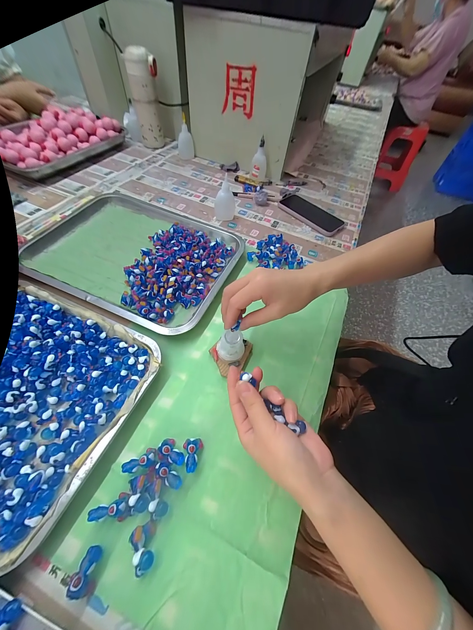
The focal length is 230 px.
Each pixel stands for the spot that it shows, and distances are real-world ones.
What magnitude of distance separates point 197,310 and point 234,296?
4.66 inches

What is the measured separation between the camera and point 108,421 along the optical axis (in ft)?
0.852

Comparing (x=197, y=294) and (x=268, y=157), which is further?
(x=268, y=157)

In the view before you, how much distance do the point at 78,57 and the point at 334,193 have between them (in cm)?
85.0

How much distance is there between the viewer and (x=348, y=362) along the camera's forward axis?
0.430m

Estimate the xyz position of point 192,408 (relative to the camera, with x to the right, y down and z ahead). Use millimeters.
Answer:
(-55, 117, 283)

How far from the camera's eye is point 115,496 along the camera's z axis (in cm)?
22.9

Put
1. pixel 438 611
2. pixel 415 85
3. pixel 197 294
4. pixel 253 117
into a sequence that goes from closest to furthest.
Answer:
pixel 438 611 → pixel 197 294 → pixel 253 117 → pixel 415 85

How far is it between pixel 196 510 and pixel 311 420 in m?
0.160

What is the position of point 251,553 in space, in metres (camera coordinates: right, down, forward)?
(0.014, 0.224, 0.211)

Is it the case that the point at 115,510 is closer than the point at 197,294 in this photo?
Yes

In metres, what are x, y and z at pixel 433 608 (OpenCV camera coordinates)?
(0.138, 0.206, 0.158)

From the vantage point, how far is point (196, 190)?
1.951ft

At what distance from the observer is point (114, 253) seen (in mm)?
433

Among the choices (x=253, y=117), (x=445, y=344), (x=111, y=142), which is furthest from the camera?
(x=445, y=344)

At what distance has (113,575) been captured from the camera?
19.8 cm

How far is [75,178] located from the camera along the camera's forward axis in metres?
0.594

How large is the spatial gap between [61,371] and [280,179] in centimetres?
68.4

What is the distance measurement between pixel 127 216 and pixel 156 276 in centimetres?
22.4

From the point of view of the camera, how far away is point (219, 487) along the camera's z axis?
0.240 m

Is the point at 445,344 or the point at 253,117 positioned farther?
the point at 445,344

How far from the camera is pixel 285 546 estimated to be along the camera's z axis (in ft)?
0.720

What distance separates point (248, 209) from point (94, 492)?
58.1 centimetres
